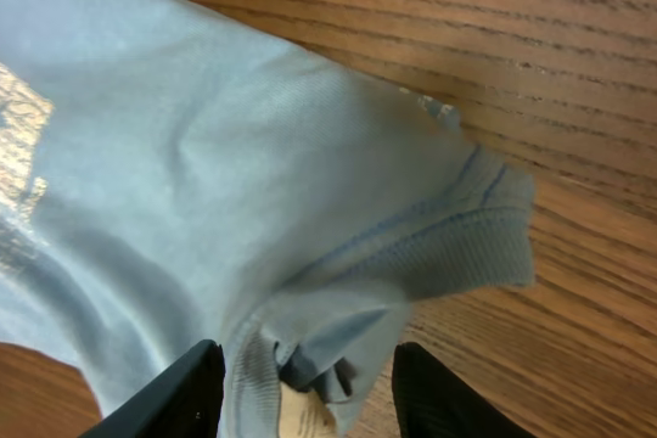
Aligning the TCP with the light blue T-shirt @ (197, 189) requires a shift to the left.
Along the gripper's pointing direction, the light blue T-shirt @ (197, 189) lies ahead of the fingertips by 8.0 cm.
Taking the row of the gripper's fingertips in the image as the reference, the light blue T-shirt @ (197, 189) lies above it.
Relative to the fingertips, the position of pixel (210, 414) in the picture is lower.
